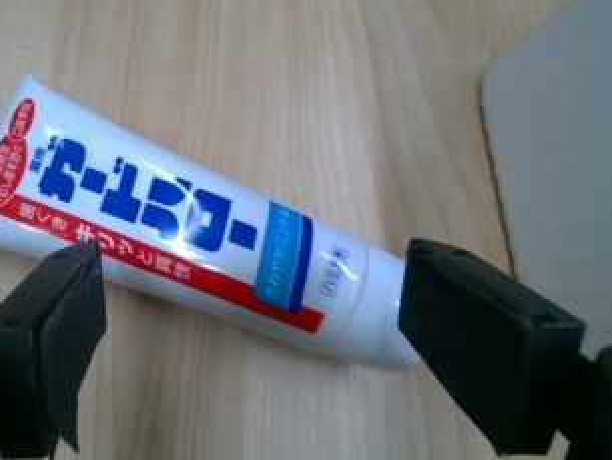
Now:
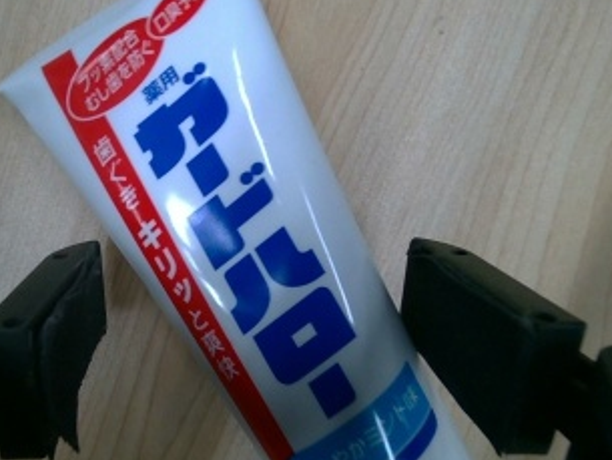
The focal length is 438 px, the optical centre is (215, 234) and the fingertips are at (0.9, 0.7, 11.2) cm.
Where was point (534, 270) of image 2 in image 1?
[352, 210]
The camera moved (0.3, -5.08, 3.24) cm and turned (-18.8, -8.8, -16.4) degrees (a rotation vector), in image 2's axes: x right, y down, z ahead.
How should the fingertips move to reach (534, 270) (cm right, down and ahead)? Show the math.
In image 1: (352, 210)
Lens distortion: small
Corrected for the turn = (352, 210) rotated by (18.8, 8.8, 16.4) degrees = (465, 110)
Disparity in y = 110 - 270 = -160 px
Pixels from centre = 110 - 234 = -124 px
Depth = (focal length · move down - pixels from centre · move ahead) / disparity = (438 · (-5.08) - (-124) · 3.24) / (-160) = (-2225.04 - (-401.76)) / (-160) = -1823.28 / (-160) = 11.4 cm
Right of the camera = (x - centre x) · depth / focal length = (534 - 215) · 11.4 / 438 = 8.3 cm
Down from the camera = (y - centre y) · depth / focal length = (270 - 234) · 11.4 / 438 = 0.9 cm
From the fingertips = (right, down, depth) - fingertips = (8.3, 0.9, 11.4) - (0.9, 0.7, 11.2) = (7.4, 0.2, 0.2) cm
Between the fingers? no
